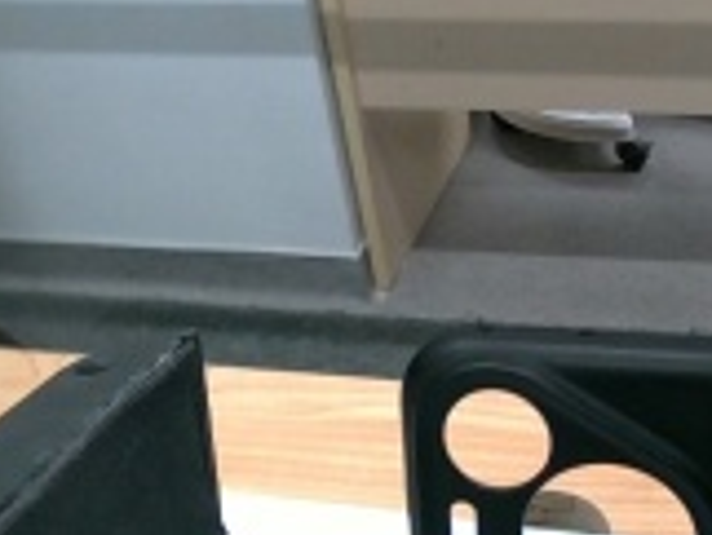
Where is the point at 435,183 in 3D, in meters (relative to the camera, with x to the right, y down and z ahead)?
(0.158, -0.161, 1.865)

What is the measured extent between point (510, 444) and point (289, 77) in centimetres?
115.7

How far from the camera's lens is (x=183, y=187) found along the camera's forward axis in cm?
165.3

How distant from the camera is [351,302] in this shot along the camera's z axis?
5.400ft

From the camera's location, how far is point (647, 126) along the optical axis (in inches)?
80.84

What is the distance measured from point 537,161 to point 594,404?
6.189ft

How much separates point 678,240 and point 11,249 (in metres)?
1.179

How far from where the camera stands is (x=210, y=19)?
146.8cm

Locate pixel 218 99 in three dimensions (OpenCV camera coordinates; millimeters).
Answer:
(-196, -252, 1536)

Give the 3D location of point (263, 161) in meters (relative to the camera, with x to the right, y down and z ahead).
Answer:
(-0.135, -0.164, 1.572)

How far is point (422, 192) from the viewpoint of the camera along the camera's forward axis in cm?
179.2

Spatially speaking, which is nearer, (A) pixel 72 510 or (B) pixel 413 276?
(A) pixel 72 510

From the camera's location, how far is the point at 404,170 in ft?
5.566

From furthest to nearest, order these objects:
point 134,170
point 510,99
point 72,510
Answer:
point 134,170 → point 510,99 → point 72,510

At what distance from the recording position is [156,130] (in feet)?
5.263

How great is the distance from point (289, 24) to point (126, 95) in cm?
31.0

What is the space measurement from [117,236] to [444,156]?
0.616 meters

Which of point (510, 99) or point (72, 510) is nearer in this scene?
point (72, 510)

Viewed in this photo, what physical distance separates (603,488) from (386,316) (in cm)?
124.9

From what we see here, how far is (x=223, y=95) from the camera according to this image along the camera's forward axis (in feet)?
5.017

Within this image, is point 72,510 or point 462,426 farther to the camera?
point 462,426

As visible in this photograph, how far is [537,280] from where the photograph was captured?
161.4 cm

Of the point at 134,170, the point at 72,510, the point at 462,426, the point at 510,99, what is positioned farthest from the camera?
the point at 134,170
